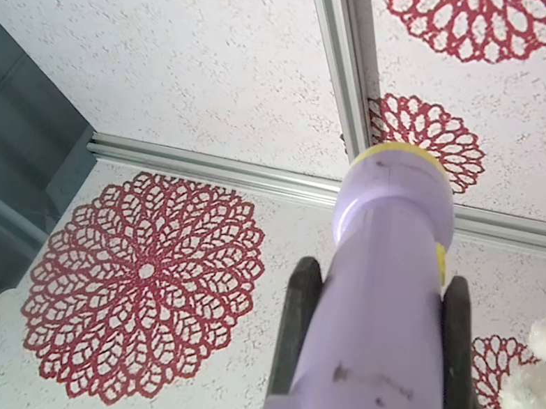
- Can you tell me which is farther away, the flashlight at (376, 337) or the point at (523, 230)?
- the point at (523, 230)
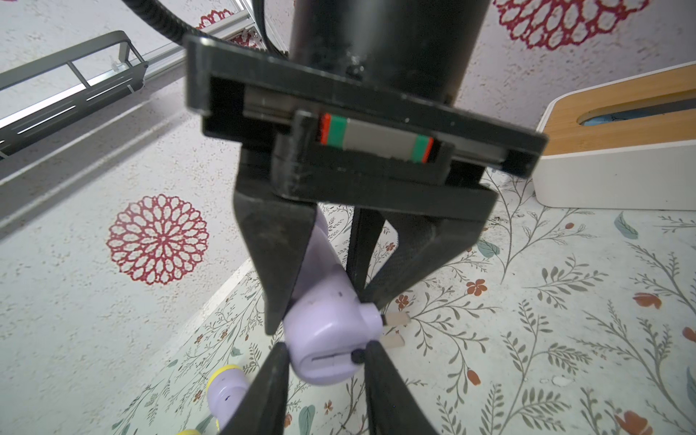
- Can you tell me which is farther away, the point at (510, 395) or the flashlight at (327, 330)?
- the point at (510, 395)
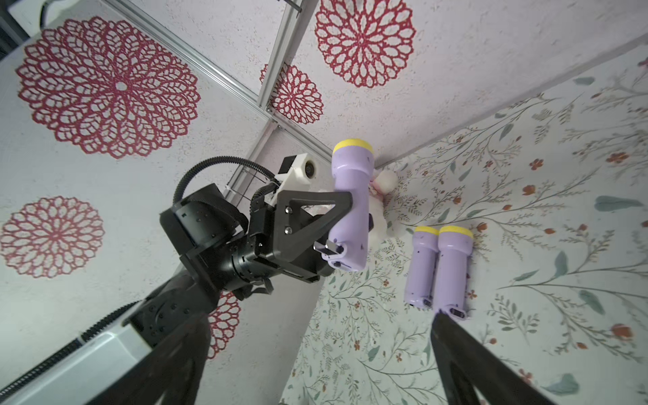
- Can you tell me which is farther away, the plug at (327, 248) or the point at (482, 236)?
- the point at (482, 236)
